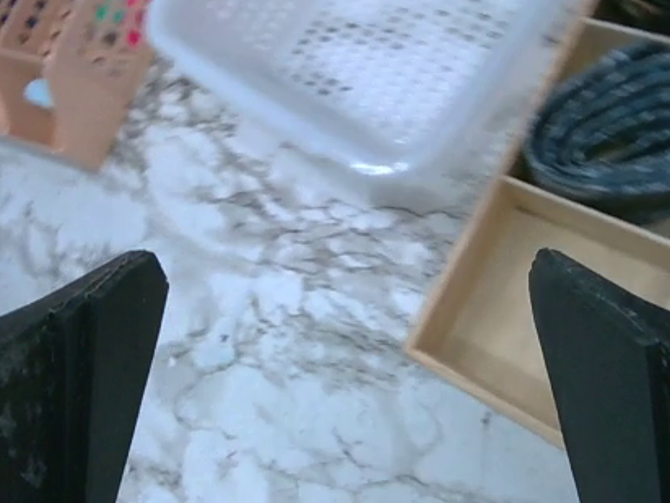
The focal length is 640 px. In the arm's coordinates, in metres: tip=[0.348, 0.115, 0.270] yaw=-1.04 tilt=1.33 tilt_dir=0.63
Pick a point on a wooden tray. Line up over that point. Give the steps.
Wooden tray: at (472, 336)
Where the gripper would land: (526, 391)
Error right in the picture: about -0.029 m
Error up in the picture: about 0.034 m
Picture right, in the arm's axes = (cos(yaw), sin(yaw)) = (cos(-1.04), sin(-1.04)) = (0.506, -0.862)
Picture up, in the arm's axes = (-sin(yaw), cos(yaw)) = (0.862, 0.506)
Move = error right * picture right + error up * picture up = -0.029 * (0.506, -0.862) + 0.034 * (0.862, 0.506) = (0.015, 0.042) m
Target = tip + move = (0.348, 0.115) + (0.015, 0.042) = (0.363, 0.157) m
Distance to move = sqrt(0.015^2 + 0.042^2) = 0.045 m
Lined up to begin with (within 0.02 m)? 0.045 >= 0.02, so no
